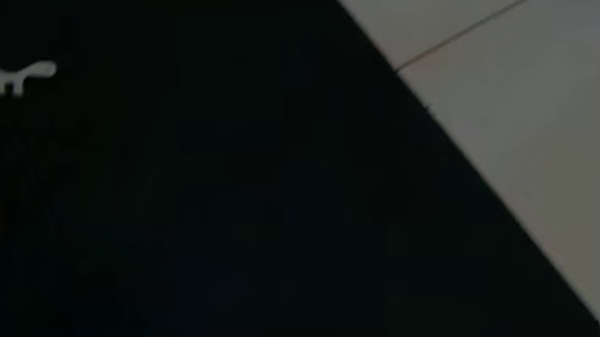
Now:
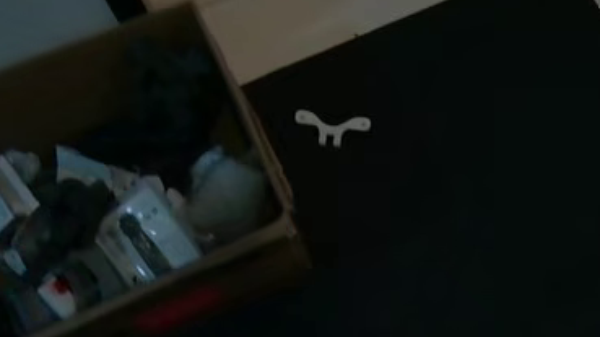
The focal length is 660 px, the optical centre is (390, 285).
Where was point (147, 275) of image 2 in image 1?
out of view
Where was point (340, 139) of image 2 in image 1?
[22, 86]
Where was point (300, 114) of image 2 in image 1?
out of view
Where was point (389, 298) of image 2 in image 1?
[95, 248]
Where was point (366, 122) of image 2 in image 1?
[51, 67]
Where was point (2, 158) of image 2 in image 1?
out of view
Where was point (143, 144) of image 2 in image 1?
out of view
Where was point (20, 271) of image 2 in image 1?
out of view
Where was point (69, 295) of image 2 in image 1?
out of view
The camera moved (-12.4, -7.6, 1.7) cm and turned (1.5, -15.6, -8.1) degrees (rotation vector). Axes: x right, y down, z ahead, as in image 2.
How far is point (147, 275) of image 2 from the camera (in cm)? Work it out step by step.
Match in image 1: out of view, so can't triangulate
Estimated depth ≈ 78.1 cm
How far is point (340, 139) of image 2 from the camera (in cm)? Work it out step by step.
Match in image 1: (22, 86)
Lens distortion: small
Without the rotation = (22, 86) rotated by (-1.5, 15.6, 8.1) degrees = (258, 90)
Shift in x = 258 − 340 = -82 px
Pixels from centre = 258 − 390 = -132 px
Depth = (focal length × move right − pixels from centre × move ahead) ÷ shift = (660 × (-12.4) − (-132) × 1.7) ÷ (-82) = (-8184 − (-224.4)) ÷ (-82) = -7959.6 ÷ (-82) = 97.1 cm
